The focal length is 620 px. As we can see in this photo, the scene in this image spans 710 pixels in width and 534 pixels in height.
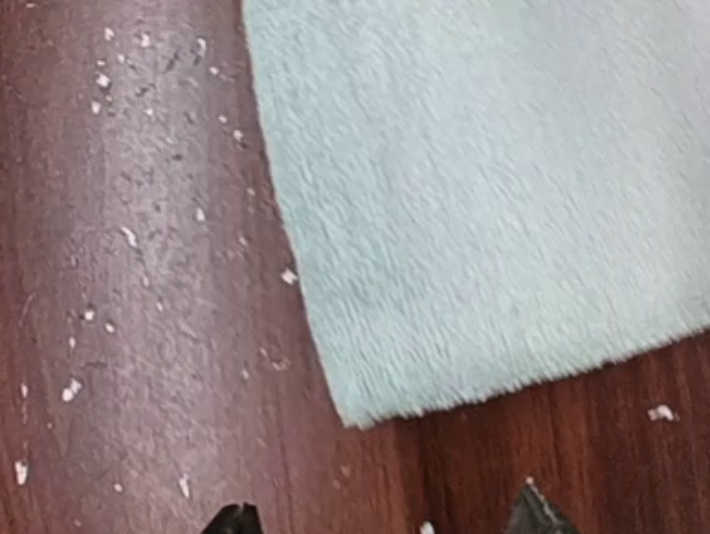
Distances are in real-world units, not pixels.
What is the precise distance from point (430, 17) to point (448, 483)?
116 millimetres

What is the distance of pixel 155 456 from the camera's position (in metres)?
0.16

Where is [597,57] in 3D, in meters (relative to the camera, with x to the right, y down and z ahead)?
(0.060, -0.051, 0.139)

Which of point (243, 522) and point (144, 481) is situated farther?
point (144, 481)

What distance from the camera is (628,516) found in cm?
14.5

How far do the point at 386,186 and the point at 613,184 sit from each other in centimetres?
5.3

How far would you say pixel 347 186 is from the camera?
0.14 m

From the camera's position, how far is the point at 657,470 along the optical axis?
14.5cm

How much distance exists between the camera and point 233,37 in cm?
16.4

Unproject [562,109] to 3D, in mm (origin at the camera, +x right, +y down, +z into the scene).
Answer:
(49, -37, 139)

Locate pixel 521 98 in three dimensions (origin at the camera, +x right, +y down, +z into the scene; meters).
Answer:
(0.040, -0.040, 0.140)

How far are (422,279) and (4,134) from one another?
0.13 metres

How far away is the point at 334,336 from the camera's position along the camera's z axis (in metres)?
0.14

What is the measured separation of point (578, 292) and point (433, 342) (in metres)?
0.03

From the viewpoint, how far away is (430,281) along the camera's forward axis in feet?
0.45

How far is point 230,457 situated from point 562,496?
0.281 ft

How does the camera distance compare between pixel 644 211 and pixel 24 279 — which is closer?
pixel 644 211

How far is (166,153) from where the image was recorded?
0.16 metres

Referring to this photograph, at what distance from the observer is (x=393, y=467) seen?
0.15 m

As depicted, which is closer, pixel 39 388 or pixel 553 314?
pixel 553 314

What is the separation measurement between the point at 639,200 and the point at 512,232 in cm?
3.2

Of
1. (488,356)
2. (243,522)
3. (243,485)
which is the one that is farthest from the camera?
(243,485)

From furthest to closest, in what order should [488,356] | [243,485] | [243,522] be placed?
[243,485] → [488,356] → [243,522]
